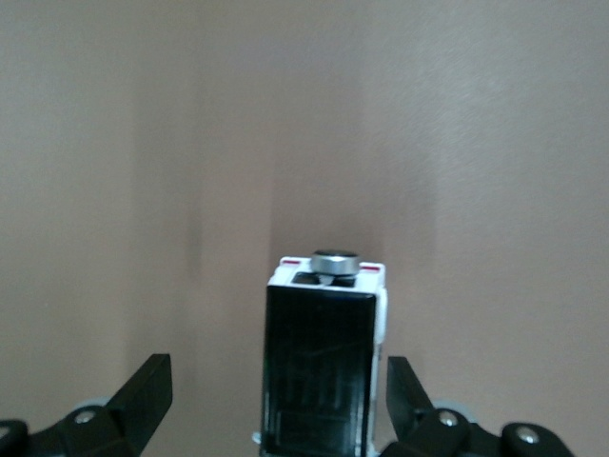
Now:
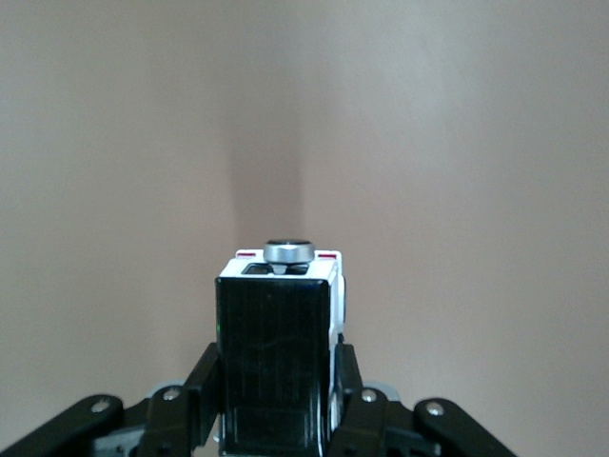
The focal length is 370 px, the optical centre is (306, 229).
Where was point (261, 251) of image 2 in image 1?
moved
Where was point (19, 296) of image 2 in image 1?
out of view
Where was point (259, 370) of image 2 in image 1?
moved
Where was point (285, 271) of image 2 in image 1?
moved
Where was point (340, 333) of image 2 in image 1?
moved
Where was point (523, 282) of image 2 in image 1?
out of view
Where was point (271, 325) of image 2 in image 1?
moved
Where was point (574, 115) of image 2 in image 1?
out of view
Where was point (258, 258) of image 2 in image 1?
moved
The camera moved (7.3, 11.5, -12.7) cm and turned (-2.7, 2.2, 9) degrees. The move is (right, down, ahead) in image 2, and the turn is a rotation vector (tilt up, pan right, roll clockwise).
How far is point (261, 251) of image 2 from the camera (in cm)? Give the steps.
In image 1: it moved, so can't triangulate
Estimated depth ≈ 16.6 cm
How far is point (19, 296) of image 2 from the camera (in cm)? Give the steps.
In image 1: out of view, so can't triangulate
Estimated depth ≈ 33.9 cm
